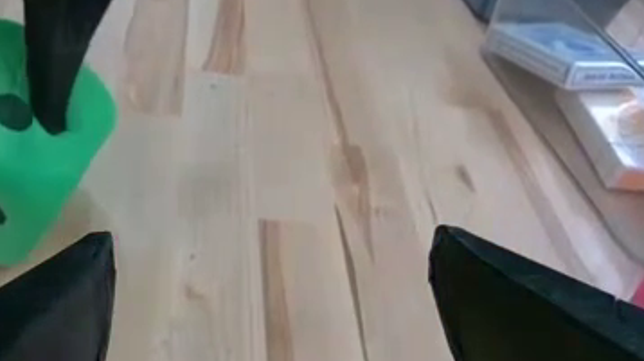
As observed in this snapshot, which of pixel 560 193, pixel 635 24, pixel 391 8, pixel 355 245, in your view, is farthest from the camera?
pixel 635 24

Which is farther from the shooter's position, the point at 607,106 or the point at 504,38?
the point at 504,38

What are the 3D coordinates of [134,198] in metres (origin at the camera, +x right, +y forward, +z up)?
(-0.100, 0.305, -0.010)

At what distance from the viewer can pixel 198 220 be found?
304 millimetres

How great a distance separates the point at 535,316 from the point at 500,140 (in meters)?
0.339

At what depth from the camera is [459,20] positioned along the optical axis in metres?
0.512

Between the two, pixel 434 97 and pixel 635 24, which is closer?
pixel 434 97

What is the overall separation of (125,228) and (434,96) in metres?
0.238

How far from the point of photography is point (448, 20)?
509 millimetres

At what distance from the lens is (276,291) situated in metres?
0.286

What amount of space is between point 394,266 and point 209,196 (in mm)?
104

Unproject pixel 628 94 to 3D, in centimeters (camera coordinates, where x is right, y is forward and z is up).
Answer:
(20.4, 43.1, 5.9)

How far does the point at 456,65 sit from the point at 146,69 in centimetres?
23.0

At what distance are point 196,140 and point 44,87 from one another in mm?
131

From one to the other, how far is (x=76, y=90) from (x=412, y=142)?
8.64 inches

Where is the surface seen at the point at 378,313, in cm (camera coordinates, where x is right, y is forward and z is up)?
(2.6, 29.2, -6.3)

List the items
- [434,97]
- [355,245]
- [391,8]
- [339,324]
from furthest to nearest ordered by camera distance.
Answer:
1. [391,8]
2. [434,97]
3. [355,245]
4. [339,324]

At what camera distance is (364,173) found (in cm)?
35.7

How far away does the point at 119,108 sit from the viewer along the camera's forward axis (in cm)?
35.0

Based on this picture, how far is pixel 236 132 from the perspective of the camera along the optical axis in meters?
0.358

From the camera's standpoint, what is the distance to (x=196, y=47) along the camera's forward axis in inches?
16.16

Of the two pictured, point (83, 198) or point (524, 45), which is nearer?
point (83, 198)

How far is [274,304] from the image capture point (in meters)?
0.281
